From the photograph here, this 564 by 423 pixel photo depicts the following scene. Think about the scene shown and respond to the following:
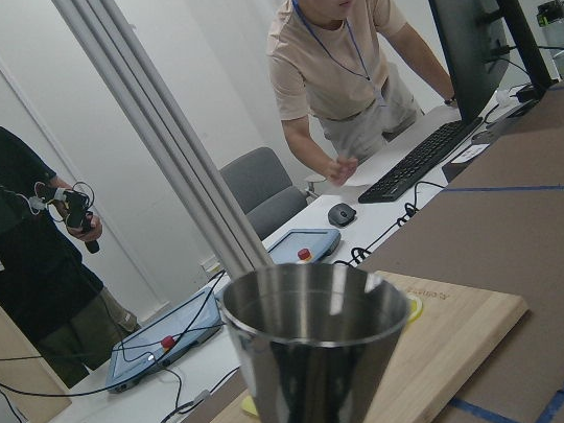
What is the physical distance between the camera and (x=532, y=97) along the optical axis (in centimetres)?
133.4

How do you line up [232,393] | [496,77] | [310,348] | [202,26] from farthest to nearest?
1. [202,26]
2. [496,77]
3. [232,393]
4. [310,348]

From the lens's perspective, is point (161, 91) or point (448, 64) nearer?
point (161, 91)

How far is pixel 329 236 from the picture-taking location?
1174 mm

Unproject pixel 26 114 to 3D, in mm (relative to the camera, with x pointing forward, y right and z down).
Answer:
(2278, -1210, -461)

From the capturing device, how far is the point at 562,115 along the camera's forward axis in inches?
36.34

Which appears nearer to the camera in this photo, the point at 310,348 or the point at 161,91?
the point at 310,348

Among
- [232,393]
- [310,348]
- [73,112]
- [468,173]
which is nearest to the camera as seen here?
[310,348]

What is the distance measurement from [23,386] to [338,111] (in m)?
1.26

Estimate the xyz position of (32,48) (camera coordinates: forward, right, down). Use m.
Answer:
(2.288, -1.186, -0.777)

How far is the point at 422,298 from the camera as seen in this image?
0.61 meters

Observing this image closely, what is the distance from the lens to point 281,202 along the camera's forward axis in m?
2.33

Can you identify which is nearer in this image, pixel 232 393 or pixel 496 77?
pixel 232 393

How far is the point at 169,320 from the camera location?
1220 millimetres

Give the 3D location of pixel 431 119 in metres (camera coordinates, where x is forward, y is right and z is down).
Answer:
(1.759, 0.539, -0.331)

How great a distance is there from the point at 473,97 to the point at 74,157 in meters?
1.96

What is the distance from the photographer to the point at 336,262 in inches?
42.88

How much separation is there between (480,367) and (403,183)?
32.73 inches

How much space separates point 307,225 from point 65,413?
0.78 metres

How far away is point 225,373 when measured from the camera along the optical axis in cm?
92.8

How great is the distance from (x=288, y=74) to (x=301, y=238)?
1.880 feet

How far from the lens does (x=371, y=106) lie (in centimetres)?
174.0

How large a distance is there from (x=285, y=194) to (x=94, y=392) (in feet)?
4.63
